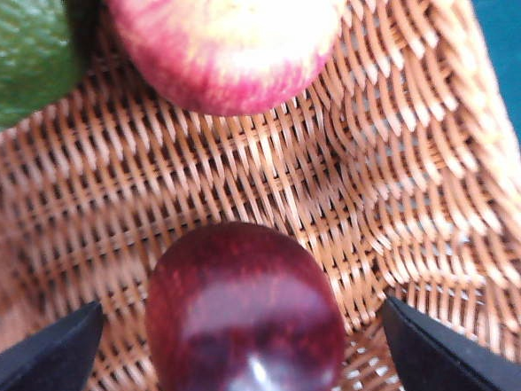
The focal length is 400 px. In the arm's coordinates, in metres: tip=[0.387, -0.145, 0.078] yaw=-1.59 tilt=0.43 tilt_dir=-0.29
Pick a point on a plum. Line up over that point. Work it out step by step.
Plum: at (246, 324)
Where the gripper would land: (247, 310)
Error right in the image ≈ -0.002 m
Error up in the image ≈ -0.001 m
Image right, in the arm's axes = (cos(yaw), sin(yaw)) = (cos(-1.59), sin(-1.59)) = (-0.019, -1.000)
Image up, in the arm's axes = (-sin(yaw), cos(yaw)) = (1.000, -0.019)
Move = error right × image right + error up × image up = -0.002 × (-0.019, -1.000) + (-0.001) × (1.000, -0.019) = (-0.001, 0.002) m
Goal = tip + move = (0.387, -0.145) + (-0.001, 0.002) = (0.386, -0.143) m
Length of the move = √((-0.001)² + 0.002²) = 0.002 m
Lined up already (within 0.02 m)? 0.002 < 0.02, so yes
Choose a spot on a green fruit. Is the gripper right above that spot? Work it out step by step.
Green fruit: at (12, 52)
Where the gripper would land: (247, 310)
Error right in the image ≈ -0.066 m
Error up in the image ≈ 0.074 m
Image right, in the arm's axes = (cos(yaw), sin(yaw)) = (cos(-1.59), sin(-1.59)) = (-0.019, -1.000)
Image up, in the arm's axes = (-sin(yaw), cos(yaw)) = (1.000, -0.019)
Move = error right × image right + error up × image up = -0.066 × (-0.019, -1.000) + 0.074 × (1.000, -0.019) = (0.075, 0.065) m
Goal = tip + move = (0.387, -0.145) + (0.075, 0.065) = (0.462, -0.080) m
Length of the move = √(0.075² + 0.065²) = 0.099 m
Lined up (within 0.02 m)? 0.099 ≥ 0.02, so no
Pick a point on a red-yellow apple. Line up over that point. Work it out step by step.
Red-yellow apple: at (228, 49)
Where the gripper would land: (247, 310)
Error right in the image ≈ -0.008 m
Error up in the image ≈ 0.069 m
Image right, in the arm's axes = (cos(yaw), sin(yaw)) = (cos(-1.59), sin(-1.59)) = (-0.019, -1.000)
Image up, in the arm's axes = (-sin(yaw), cos(yaw)) = (1.000, -0.019)
Move = error right × image right + error up × image up = -0.008 × (-0.019, -1.000) + 0.069 × (1.000, -0.019) = (0.069, 0.007) m
Goal = tip + move = (0.387, -0.145) + (0.069, 0.007) = (0.456, -0.138) m
Length of the move = √(0.069² + 0.007²) = 0.069 m
Lined up already (within 0.02 m)? 0.069 ≥ 0.02, so no
